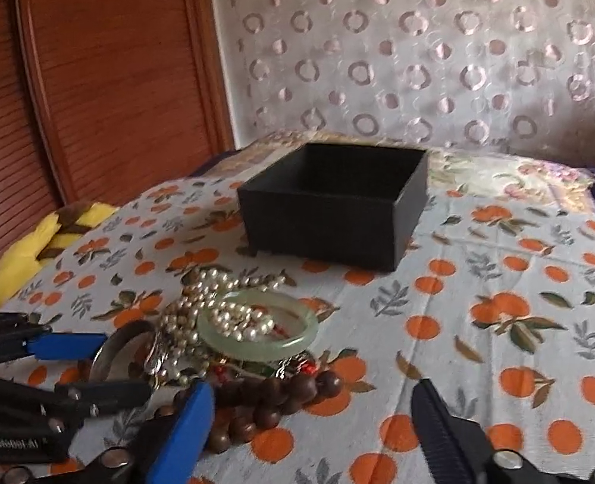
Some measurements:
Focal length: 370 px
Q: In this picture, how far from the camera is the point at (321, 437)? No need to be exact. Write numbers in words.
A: sixteen centimetres
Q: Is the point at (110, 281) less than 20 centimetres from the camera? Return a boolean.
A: false
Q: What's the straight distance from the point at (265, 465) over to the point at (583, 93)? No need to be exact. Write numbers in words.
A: two hundred twenty-four centimetres
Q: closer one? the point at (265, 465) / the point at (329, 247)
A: the point at (265, 465)
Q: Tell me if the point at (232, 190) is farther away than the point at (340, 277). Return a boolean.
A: true
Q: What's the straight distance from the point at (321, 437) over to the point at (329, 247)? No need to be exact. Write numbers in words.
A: fifteen centimetres
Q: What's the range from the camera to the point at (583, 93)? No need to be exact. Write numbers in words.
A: one hundred forty-three centimetres
